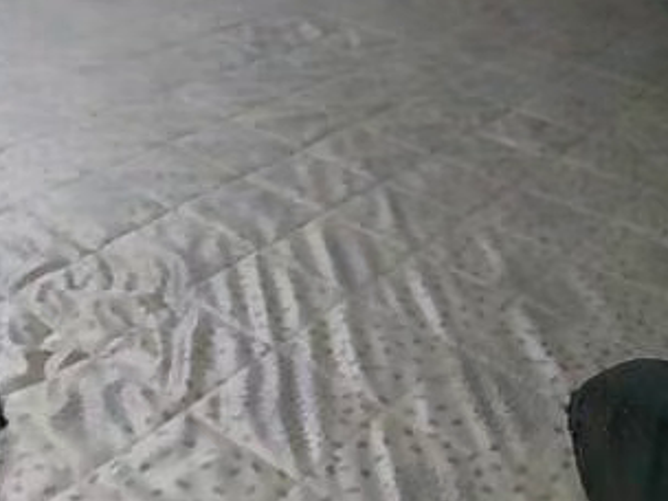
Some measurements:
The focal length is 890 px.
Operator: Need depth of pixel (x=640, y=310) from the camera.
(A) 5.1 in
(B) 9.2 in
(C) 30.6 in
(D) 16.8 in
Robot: C
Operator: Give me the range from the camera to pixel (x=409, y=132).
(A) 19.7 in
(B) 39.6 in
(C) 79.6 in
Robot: B
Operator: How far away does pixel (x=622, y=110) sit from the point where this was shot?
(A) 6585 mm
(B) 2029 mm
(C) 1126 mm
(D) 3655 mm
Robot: C
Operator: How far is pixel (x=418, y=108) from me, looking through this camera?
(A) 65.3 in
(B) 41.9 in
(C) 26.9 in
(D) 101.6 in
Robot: B
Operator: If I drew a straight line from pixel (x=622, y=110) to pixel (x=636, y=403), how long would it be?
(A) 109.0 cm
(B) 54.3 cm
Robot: A
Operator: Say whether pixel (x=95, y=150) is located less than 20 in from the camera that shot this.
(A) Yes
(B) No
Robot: B
